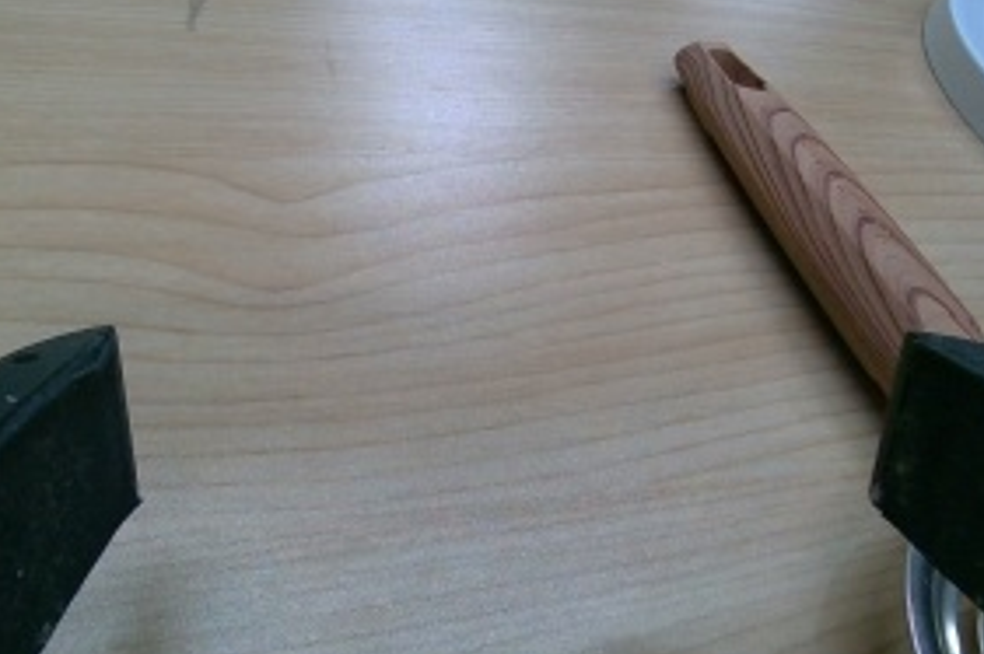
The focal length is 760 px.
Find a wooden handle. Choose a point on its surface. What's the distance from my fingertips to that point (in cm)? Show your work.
Where the fingertips would meet: pixel (488, 393), depth ≈ 11.4 cm
Wooden handle: pixel (880, 288), depth ≈ 14.4 cm
Ahead = object depth - fingertip depth = 14.4 - 11.4 = 3.0 cm
Right of the fingertips ≈ 7.8 cm
Down from the fingertips ≈ -1.8 cm
Distance = sqrt(ahead^2 + right^2 + down^2) = sqrt(3.0^2 + 7.8^2 + (-1.8)^2) = 8.5 cm
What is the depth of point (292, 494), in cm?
12.0
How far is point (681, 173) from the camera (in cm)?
18.5
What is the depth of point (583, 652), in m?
0.111
